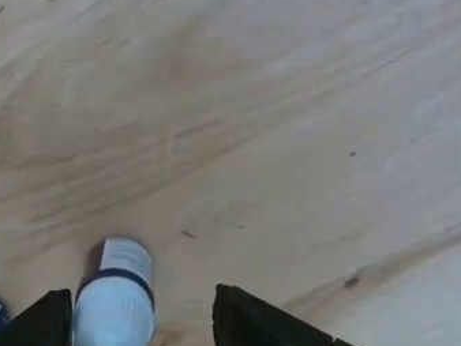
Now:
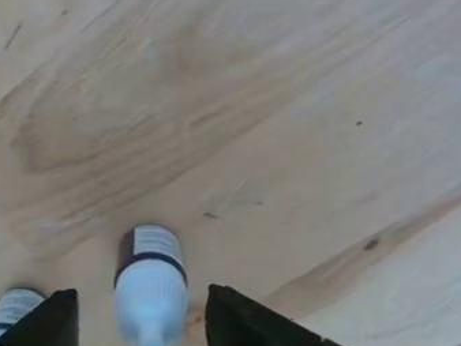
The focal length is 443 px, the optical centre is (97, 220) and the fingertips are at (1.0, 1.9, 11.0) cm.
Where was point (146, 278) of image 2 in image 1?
[110, 296]
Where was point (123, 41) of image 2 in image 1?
[113, 37]
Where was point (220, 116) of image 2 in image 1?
[207, 130]
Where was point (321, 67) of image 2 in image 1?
[318, 90]
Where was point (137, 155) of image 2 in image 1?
[116, 162]
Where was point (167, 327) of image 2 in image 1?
out of view
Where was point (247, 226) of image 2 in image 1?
[225, 250]
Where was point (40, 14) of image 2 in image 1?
out of view
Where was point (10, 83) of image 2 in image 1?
out of view
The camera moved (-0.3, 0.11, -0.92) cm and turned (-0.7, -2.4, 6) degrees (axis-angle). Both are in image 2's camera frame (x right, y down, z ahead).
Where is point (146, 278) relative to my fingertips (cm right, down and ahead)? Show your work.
Same point in image 1: (110, 296)
Lens distortion: small
Without the rotation = (110, 296) rotated by (0.7, 2.4, -6) degrees = (136, 288)
Disparity in x = 136 - 146 = -10 px
Pixels from centre = 136 - 97 = 39 px
Depth = (focal length * move right - pixels from centre * move ahead) / disparity = (443 * (-0.3) - 39 * (-0.92)) / (-10) = (-132.9 - (-35.88)) / (-10) = -97.02 / (-10) = 9.7 cm
Right of the camera = (x - centre x) * depth / focal length = (146 - 97) * 9.7 / 443 = 1.1 cm
Down from the camera = (y - centre y) * depth / focal length = (278 - 220) * 9.7 / 443 = 1.3 cm
Offset = (right, down, depth) - fingertips = (1.1, 1.3, 9.7) - (1.0, 1.9, 11.0) = (0.1, -0.6, -1.3) cm
Would closing now pinch that exact spot? maybe
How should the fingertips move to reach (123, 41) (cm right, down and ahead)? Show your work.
Same point in image 1: (113, 37)
Lens distortion: small
Without the rotation = (113, 37) rotated by (0.7, 2.4, -6) degrees = (112, 29)
Disparity in y = 29 - 41 = -12 px
Pixels from centre = 29 - 220 = -191 px
Depth = (focal length * move down - pixels from centre * move ahead) / disparity = (443 * 0.11 - (-191) * (-0.92)) / (-12) = (48.73 - 175.72) / (-12) = -126.99 / (-12) = 10.6 cm
Right of the camera = (x - centre x) * depth / focal length = (123 - 97) * 10.6 / 443 = 0.6 cm
Down from the camera = (y - centre y) * depth / focal length = (41 - 220) * 10.6 / 443 = -4.3 cm
Offset = (right, down, depth) - fingertips = (0.6, -4.3, 10.6) - (1.0, 1.9, 11.0) = (-0.4, -6.2, -0.4) cm
Would closing now pinch that exact spot? no
